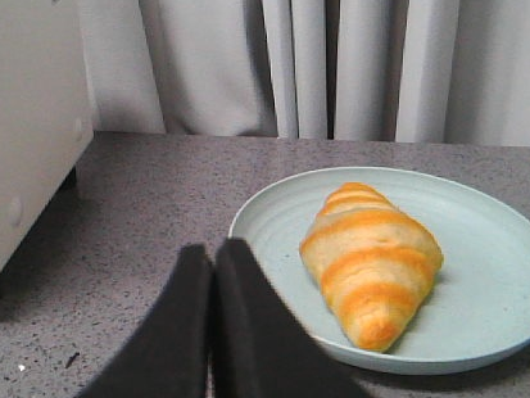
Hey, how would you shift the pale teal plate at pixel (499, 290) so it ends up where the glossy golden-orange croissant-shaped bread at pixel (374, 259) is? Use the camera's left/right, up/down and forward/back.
8.4 cm to the left, 2.5 cm up, 2.8 cm back
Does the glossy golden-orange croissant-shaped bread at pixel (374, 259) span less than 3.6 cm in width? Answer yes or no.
No
